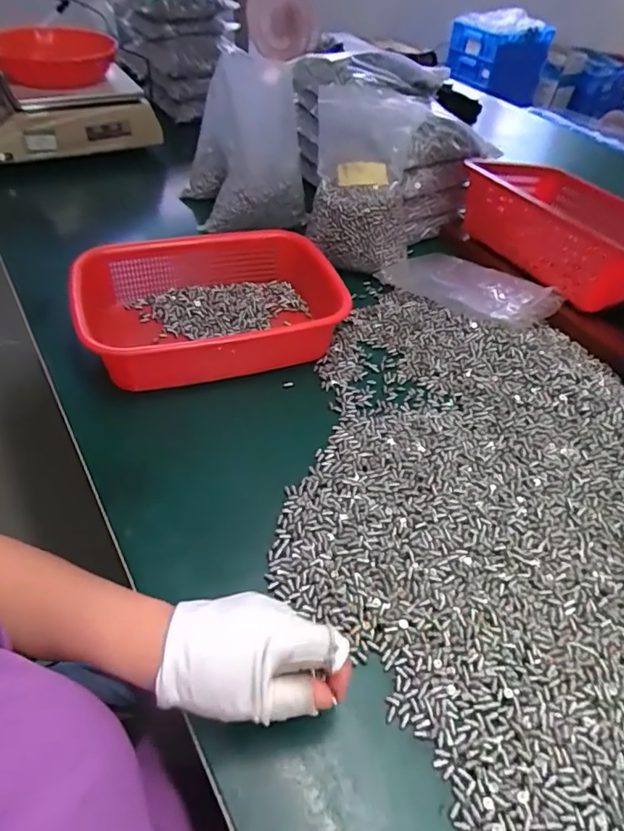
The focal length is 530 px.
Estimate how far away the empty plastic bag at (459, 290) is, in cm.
68.1
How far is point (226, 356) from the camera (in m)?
0.566
